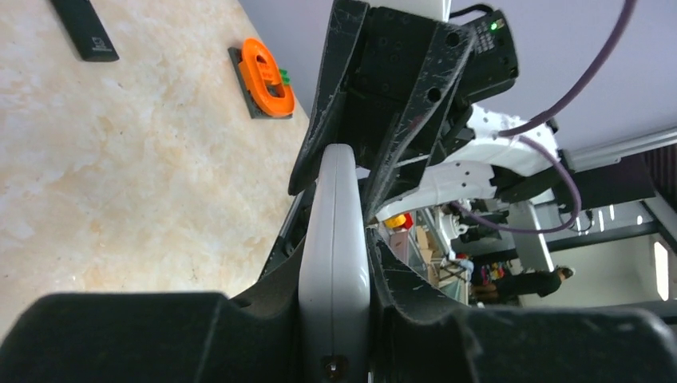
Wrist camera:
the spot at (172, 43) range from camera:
484 millimeters
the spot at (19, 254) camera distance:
273 millimeters
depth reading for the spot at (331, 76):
197 millimeters
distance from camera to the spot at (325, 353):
81 millimeters
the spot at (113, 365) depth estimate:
32 millimeters
